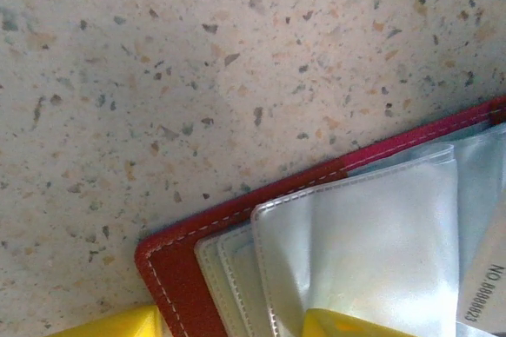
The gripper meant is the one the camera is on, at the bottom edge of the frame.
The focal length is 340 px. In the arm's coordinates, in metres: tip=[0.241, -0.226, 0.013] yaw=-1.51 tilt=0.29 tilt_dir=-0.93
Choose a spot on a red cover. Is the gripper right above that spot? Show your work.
Red cover: at (167, 263)
Where the gripper would land: (232, 324)
Offset right in the image ≈ -0.017 m
Offset up in the image ≈ 0.020 m
Image right, in the arm's axes = (cos(yaw), sin(yaw)) = (cos(-1.51), sin(-1.51)) = (0.061, -0.998)
Image up, in the arm's axes = (-sin(yaw), cos(yaw)) = (0.998, 0.061)
Move = offset right × image right + offset up × image up = -0.017 × (0.061, -0.998) + 0.020 × (0.998, 0.061) = (0.019, 0.018) m
Goal = tip + move = (0.241, -0.226) + (0.019, 0.018) = (0.260, -0.208) m
Length of the move = √(0.019² + 0.018²) = 0.026 m
Lined up (within 0.02 m)? 0.026 ≥ 0.02, so no
